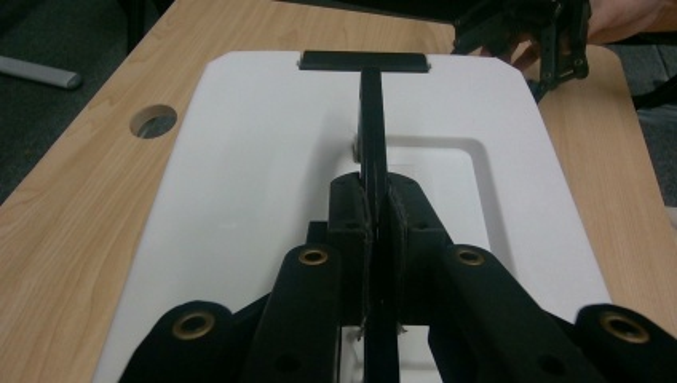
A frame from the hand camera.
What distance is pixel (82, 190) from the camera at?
32.9 centimetres
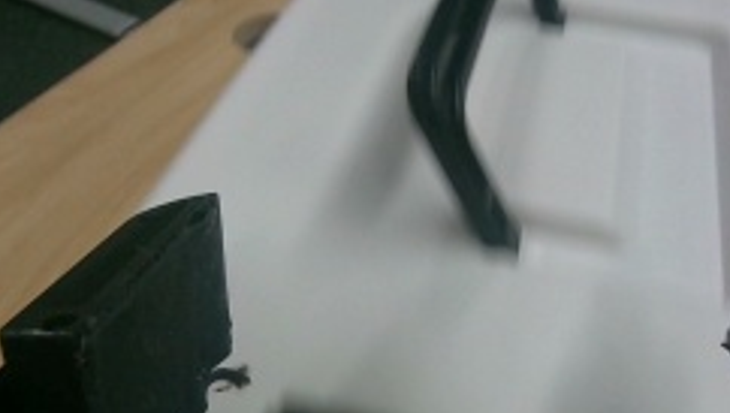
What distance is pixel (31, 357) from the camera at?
6.6 centimetres
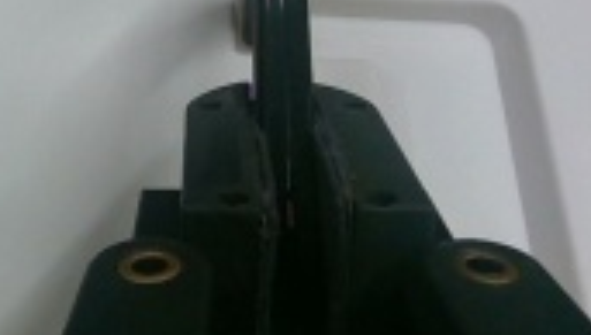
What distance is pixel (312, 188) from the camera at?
9.5 centimetres
